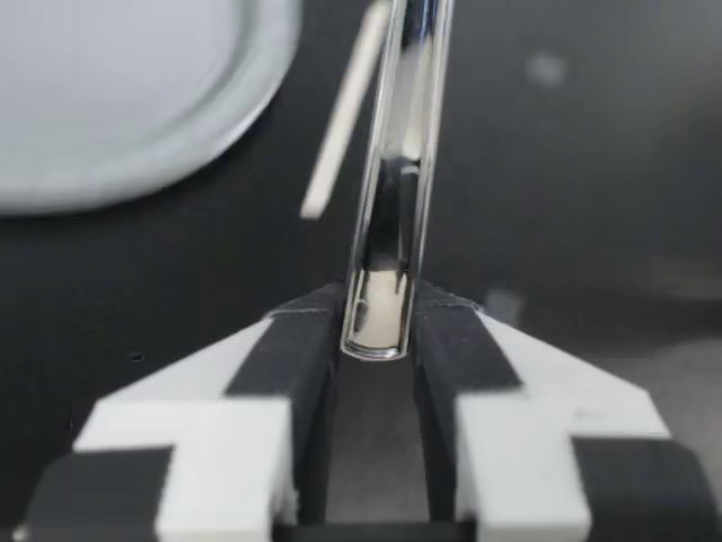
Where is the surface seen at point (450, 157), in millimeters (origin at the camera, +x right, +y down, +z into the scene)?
(35, -57, 377)

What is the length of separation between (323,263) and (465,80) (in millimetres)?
144

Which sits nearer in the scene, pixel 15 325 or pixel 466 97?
pixel 15 325

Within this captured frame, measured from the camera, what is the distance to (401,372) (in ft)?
1.06

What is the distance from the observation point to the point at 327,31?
1.238 feet

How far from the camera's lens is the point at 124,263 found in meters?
0.29

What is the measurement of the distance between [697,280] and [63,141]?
0.34 meters

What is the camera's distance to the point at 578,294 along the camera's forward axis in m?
0.38

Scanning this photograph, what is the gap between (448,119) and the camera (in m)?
0.39

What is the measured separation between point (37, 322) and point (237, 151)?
114mm

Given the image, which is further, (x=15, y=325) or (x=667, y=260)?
(x=667, y=260)

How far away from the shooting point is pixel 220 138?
0.32 m

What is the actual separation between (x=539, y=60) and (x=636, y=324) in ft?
0.54

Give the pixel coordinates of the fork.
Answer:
(399, 137)

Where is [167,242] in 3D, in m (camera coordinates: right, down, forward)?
(-0.091, -0.011, 0.305)

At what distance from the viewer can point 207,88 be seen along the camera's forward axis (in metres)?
0.33

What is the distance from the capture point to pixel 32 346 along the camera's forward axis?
270 mm

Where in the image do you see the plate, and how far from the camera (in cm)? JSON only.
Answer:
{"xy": [113, 101], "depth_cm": 31.3}
